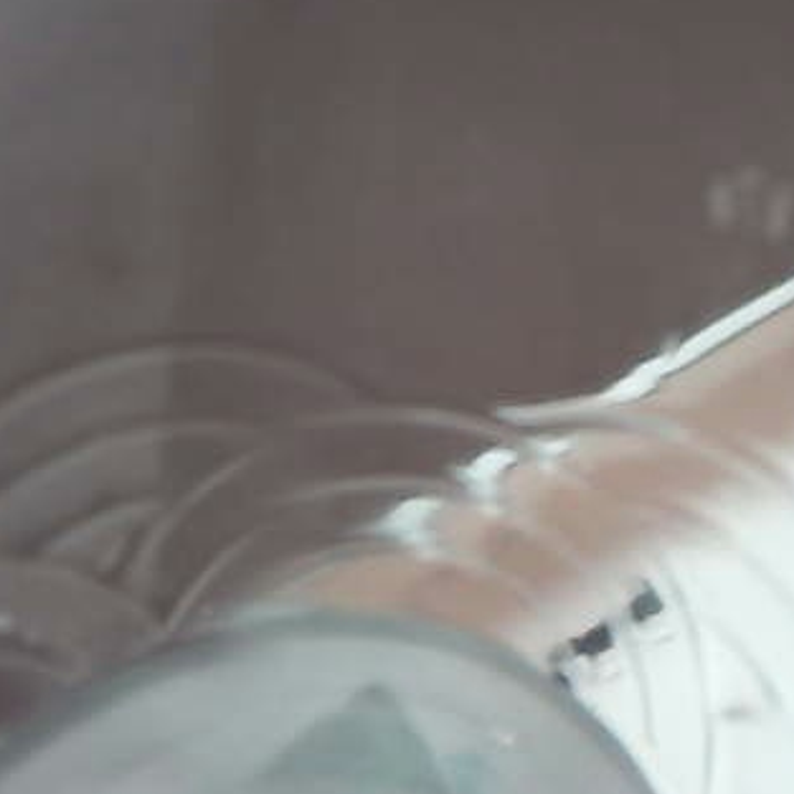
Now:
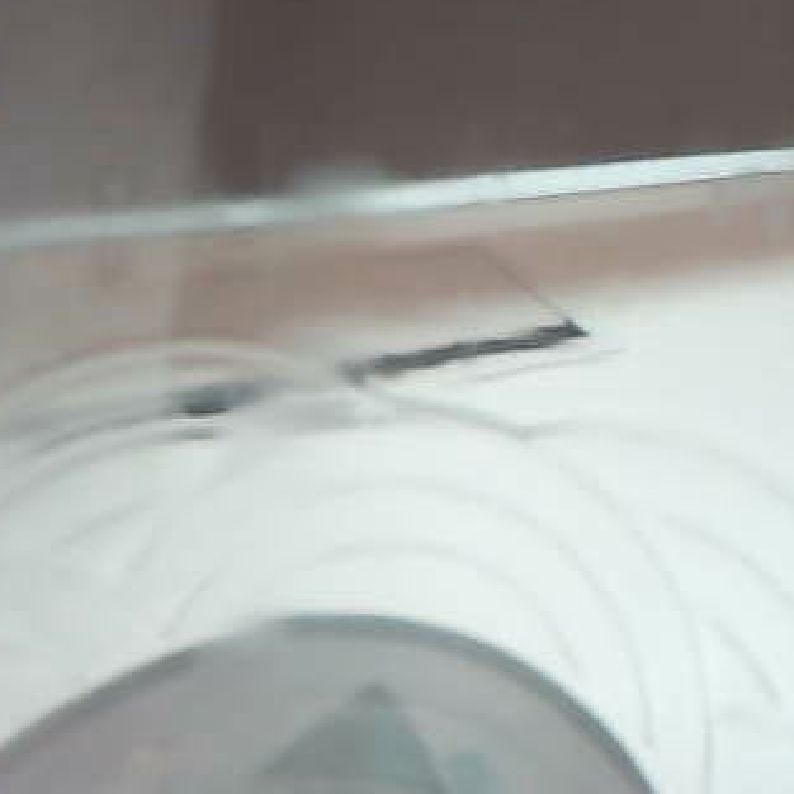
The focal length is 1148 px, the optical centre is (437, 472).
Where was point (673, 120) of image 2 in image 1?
[670, 301]
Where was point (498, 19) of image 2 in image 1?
[457, 306]
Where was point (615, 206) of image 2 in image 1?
[645, 404]
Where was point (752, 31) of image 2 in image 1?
[714, 190]
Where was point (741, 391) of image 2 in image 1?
out of view
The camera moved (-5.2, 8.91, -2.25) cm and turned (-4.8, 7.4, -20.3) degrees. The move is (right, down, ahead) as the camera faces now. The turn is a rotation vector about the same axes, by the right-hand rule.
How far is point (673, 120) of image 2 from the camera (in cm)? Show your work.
Same point in image 1: (670, 301)
Lens distortion: small
With the camera's turn undone = (670, 301) rotated by (4.8, -7.4, 20.3) degrees = (585, 273)
Parallax in y = 273 - 120 = 153 px
Pixels from centre = 273 - 472 = -199 px
Depth = (focal length * move down - pixels from centre * move ahead) / parallax = (1148 * 8.91 - (-199) * (-2.25)) / 153 = (10228.68 - 447.75) / 153 = 9780.93 / 153 = 63.9 cm
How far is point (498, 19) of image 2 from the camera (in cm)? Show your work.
Same point in image 1: (457, 306)
Lens distortion: small
With the camera's turn undone = (457, 306) rotated by (4.8, -7.4, 20.3) degrees = (385, 199)
Parallax in y = 199 - 19 = 180 px
Pixels from centre = 199 - 472 = -273 px
Depth = (focal length * move down - pixels from centre * move ahead) / parallax = (1148 * 8.91 - (-273) * (-2.25)) / 180 = (10228.68 - 614.25) / 180 = 9614.43 / 180 = 53.4 cm
